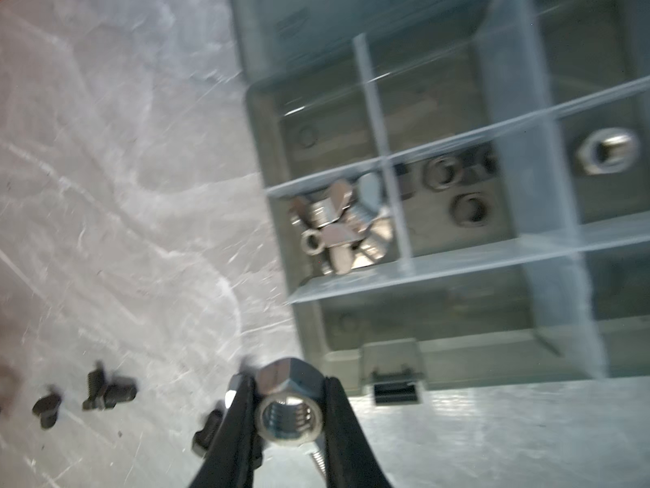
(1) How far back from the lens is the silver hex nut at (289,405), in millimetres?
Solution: About 81 mm
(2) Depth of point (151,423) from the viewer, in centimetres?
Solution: About 27.0 cm
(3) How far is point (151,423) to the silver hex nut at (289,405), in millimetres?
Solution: About 288 mm
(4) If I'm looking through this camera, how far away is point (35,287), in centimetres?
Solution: About 28.0 cm
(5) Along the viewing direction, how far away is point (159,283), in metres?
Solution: About 0.251 m
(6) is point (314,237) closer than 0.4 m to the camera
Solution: Yes
